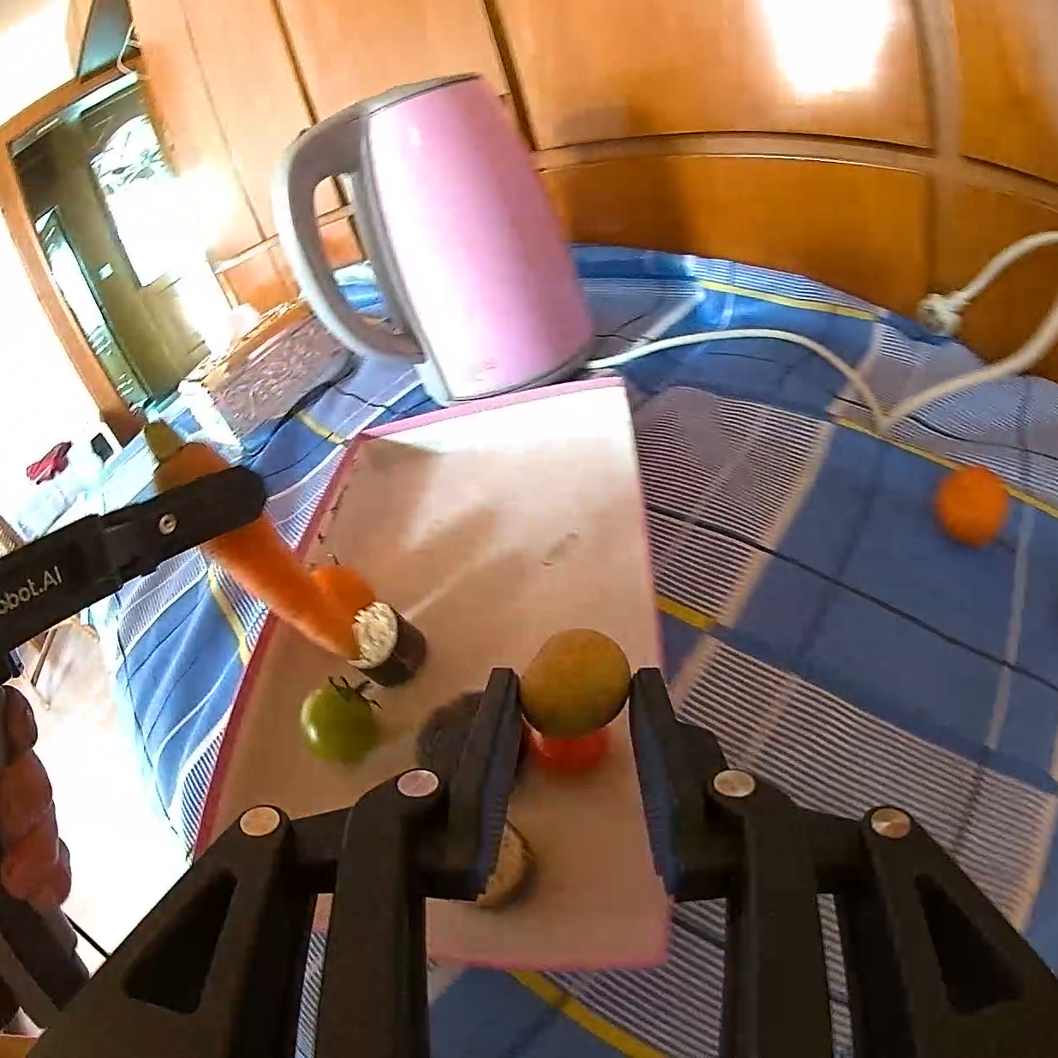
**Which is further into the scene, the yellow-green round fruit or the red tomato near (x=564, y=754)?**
The red tomato

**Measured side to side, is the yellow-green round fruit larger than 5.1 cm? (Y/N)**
N

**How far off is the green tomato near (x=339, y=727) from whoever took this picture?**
18.8 cm

